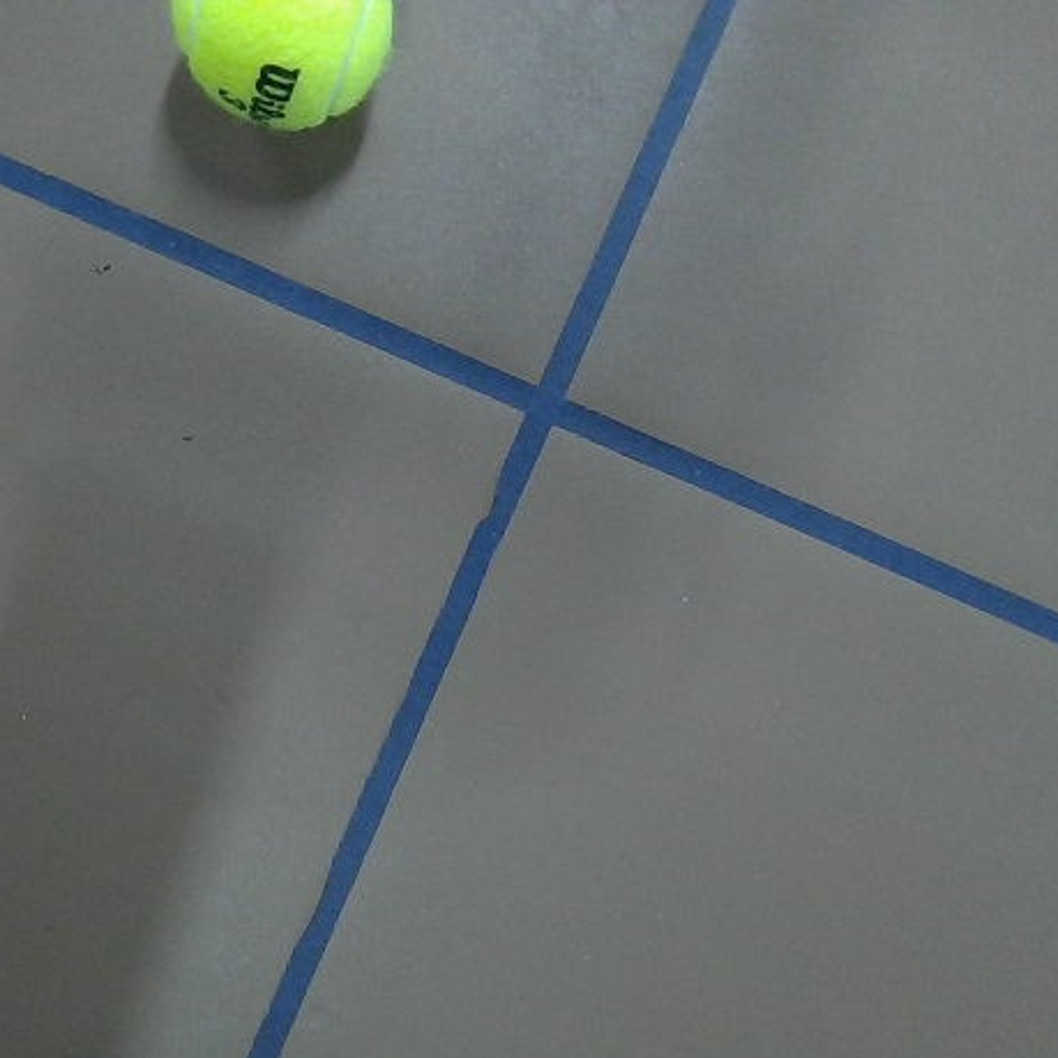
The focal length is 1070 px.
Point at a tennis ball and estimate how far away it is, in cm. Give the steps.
Location: (282, 63)
Endpoints: (190, 65), (383, 65)
Span in the image = 383 - 190 = 193 px
Physical span ≈ 5.9 cm
Distance = focal length × physical span / span in the image = 1070 × 5.9 / 193 = 32.7 cm
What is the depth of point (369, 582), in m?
0.372
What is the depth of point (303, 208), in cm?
37.0
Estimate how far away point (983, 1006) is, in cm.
38.0
